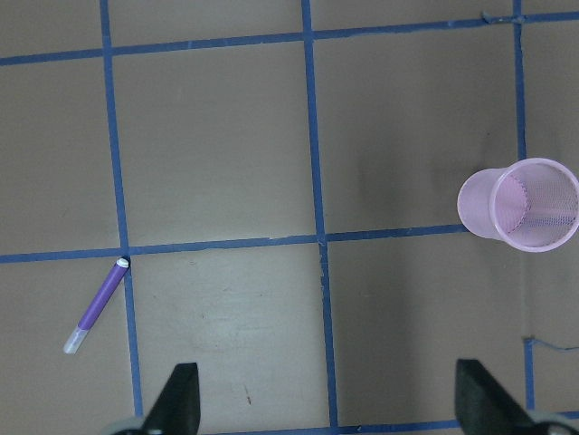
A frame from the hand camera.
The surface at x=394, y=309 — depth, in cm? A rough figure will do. about 51 cm
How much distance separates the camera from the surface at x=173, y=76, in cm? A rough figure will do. about 50 cm
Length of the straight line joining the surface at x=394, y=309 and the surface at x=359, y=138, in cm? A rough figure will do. about 21 cm
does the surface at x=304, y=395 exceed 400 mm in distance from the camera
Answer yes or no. yes
